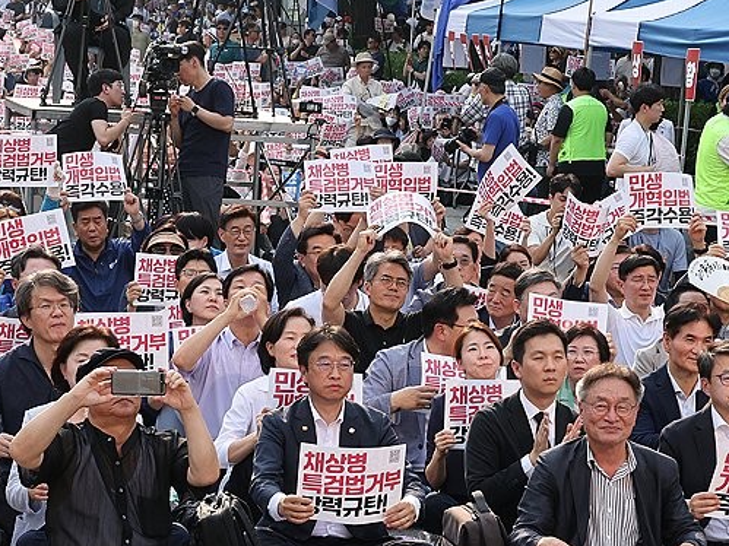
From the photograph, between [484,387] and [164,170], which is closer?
[484,387]

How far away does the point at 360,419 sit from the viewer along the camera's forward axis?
8.28 m

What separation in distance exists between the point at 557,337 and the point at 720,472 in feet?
2.84

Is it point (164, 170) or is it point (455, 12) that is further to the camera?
point (455, 12)

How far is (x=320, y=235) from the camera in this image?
12.2 m

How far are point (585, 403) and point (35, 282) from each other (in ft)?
8.47

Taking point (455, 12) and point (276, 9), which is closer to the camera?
point (276, 9)

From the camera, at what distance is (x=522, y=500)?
798 centimetres

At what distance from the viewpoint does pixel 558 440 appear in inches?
351

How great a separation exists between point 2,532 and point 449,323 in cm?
217

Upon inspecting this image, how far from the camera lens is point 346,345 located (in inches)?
326

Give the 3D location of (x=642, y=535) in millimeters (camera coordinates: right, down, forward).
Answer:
(1000, 945, 7775)

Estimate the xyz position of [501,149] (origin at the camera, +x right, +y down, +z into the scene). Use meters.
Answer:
(1.05, -0.94, 16.59)

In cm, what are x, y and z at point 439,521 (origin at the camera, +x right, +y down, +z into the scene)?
(32, 107, 923)

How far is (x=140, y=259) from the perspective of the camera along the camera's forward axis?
1103cm

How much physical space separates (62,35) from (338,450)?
9.02 m

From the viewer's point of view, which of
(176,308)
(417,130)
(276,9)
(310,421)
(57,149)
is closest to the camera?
(310,421)

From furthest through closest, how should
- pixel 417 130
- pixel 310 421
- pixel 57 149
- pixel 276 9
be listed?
pixel 417 130 → pixel 276 9 → pixel 57 149 → pixel 310 421

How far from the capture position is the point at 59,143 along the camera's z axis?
14736 mm

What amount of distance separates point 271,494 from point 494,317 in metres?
3.40

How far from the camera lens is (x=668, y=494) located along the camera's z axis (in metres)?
7.81

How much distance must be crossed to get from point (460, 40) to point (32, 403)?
2237 cm

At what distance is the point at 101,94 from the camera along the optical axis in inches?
607
